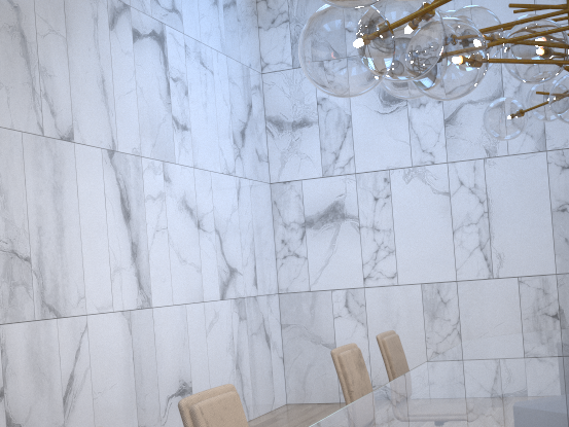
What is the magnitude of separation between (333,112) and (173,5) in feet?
8.03

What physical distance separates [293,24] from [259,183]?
72.7 inches

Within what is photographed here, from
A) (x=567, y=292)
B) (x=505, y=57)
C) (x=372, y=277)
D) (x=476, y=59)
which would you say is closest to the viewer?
(x=476, y=59)

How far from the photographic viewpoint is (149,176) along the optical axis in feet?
25.1

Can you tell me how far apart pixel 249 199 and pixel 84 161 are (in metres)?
3.21

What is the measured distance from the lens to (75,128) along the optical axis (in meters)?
6.64

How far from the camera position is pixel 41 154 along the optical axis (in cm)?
621

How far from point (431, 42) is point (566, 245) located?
6849 mm

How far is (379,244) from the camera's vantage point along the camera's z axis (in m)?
9.90

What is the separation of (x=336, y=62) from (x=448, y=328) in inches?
289

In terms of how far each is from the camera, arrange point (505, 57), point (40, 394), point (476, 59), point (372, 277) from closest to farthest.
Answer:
point (476, 59), point (505, 57), point (40, 394), point (372, 277)

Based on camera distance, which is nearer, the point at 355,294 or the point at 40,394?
the point at 40,394

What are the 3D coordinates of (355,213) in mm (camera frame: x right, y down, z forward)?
(774, 4, 10009)

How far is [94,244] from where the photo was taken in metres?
6.71

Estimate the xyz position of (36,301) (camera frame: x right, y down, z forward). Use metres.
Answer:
(-1.64, 0.58, 5.96)

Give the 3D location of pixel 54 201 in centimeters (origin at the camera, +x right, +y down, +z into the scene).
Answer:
(-159, -8, 628)

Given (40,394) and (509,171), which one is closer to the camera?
(40,394)

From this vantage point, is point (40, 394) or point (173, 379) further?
point (173, 379)

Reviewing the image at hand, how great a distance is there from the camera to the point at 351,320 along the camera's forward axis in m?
9.97

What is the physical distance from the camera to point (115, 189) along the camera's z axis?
709 centimetres

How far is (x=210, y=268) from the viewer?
28.2ft

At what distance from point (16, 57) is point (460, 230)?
5208mm

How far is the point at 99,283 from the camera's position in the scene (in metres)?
6.72
